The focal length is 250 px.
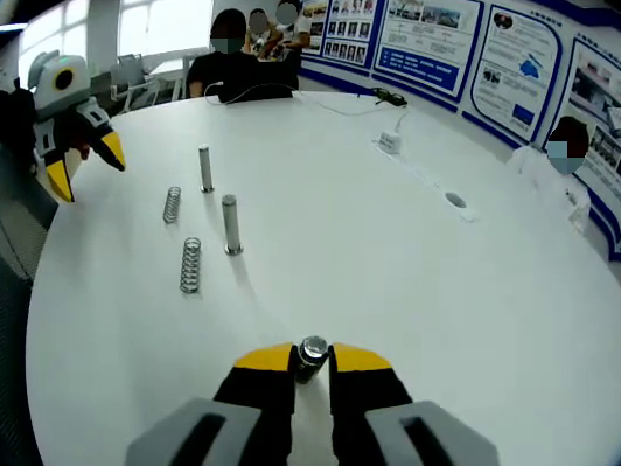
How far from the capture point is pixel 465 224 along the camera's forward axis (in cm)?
30.4

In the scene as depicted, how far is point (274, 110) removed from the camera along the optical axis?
556 millimetres

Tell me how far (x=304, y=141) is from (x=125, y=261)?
346 millimetres

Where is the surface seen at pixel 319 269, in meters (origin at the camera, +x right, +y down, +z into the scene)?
(0.008, 0.032, 0.216)

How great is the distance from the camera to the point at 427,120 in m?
0.794

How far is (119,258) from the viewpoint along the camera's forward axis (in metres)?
0.185

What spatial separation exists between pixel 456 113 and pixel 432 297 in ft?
7.272

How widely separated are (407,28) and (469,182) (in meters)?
2.449

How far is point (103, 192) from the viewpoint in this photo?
9.88 inches

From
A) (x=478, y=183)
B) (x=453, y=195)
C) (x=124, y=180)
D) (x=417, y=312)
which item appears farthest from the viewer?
(x=478, y=183)

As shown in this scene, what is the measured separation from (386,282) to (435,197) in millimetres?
206

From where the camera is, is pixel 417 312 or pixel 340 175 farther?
pixel 340 175

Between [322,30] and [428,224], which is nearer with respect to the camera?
[428,224]

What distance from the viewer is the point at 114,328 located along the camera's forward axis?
0.137m

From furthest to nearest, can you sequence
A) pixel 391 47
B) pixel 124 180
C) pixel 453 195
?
pixel 391 47, pixel 453 195, pixel 124 180

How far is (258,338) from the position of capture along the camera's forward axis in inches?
6.36

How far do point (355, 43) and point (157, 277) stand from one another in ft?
11.059

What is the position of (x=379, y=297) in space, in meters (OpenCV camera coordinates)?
(0.060, 0.056, 0.201)

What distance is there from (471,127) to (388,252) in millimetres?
2126

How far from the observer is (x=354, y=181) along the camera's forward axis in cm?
33.8

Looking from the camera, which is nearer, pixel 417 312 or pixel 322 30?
pixel 417 312

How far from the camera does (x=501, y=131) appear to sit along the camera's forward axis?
139.6cm

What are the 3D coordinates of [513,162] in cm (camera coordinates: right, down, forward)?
(93.1, -31.9, 81.1)
